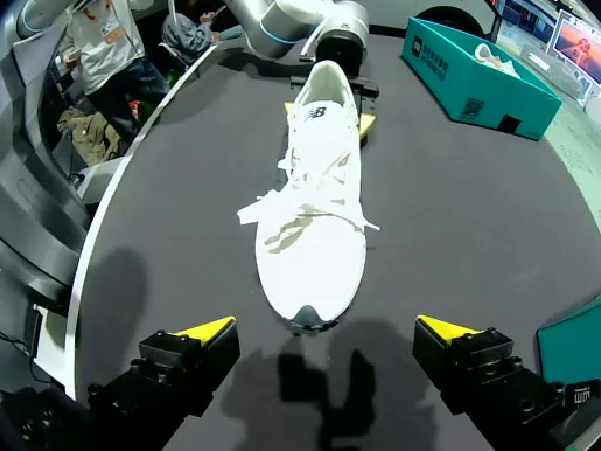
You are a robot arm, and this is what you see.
Prompt: Check which of the sneaker seen at (312, 214) and the box seen at (479, 75) is farther from the camera.
Response: The box

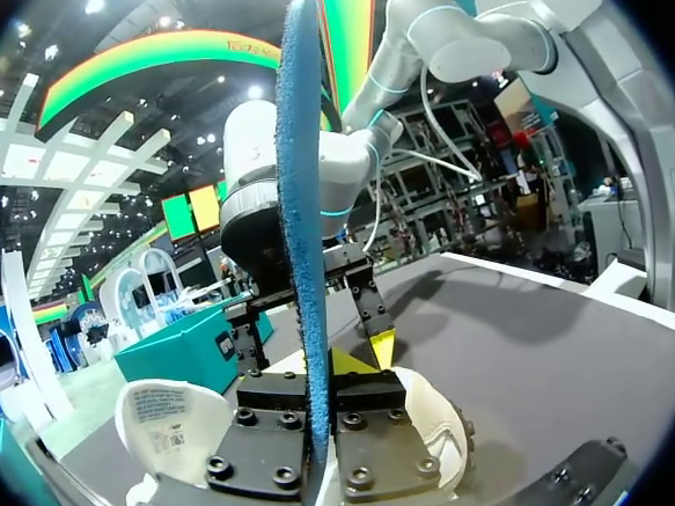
Prompt: Check which of the point at (286, 268) and the insole seen at (307, 204) is farther from the camera.
Response: The point at (286, 268)

